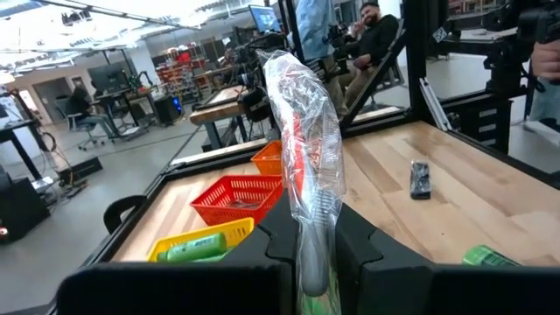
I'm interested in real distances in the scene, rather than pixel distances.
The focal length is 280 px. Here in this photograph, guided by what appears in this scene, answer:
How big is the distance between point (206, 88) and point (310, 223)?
16.676 feet

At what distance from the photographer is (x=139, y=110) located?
480.6 cm

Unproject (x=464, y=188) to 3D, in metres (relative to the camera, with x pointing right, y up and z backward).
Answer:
(0.303, -0.046, -0.467)

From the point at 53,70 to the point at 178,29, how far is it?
2.06 meters

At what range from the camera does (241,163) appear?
2.815 feet

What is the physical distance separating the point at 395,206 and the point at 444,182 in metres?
0.11

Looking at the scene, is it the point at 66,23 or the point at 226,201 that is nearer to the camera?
the point at 226,201

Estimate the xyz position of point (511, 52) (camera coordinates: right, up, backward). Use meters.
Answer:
(0.624, 0.293, -0.761)

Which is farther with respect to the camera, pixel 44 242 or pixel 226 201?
pixel 44 242

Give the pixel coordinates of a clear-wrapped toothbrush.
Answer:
[305, 143]

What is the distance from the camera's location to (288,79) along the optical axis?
0.475 ft

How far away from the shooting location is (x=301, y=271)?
77mm

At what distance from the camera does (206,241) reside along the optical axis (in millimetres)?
419

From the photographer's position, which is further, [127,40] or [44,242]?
[127,40]

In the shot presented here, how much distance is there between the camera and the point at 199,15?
15.327 feet

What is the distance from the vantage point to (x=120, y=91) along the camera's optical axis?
4.60 m

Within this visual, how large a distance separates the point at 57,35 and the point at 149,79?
1.37m

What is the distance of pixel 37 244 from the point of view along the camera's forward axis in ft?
8.93
